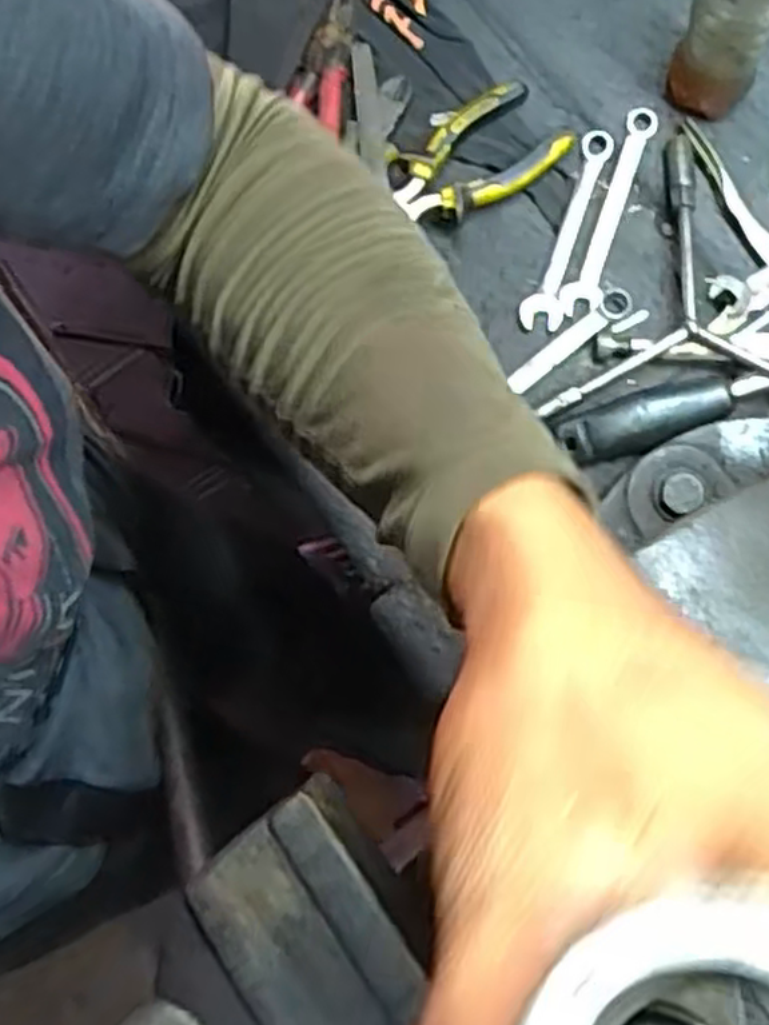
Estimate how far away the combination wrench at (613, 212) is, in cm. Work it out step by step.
Edge pixels: (649, 108), (571, 318)
True span across the view ≈ 14.3 cm
Span in the image = √((649 − 571)² + (318 − 108)²) = 224 px
Focal length ≈ 930 px
Distance from the camera = focal length × true span / span in the image = 930 × 14.3 / 224 = 59.4 cm
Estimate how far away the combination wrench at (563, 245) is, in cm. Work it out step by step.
Edge pixels: (596, 130), (534, 330)
True span across the view ≈ 13.5 cm
Span in the image = √((596 − 534)² + (330 − 130)²) = 209 px
Distance from the camera = focal length × true span / span in the image = 930 × 13.5 / 209 = 60.1 cm
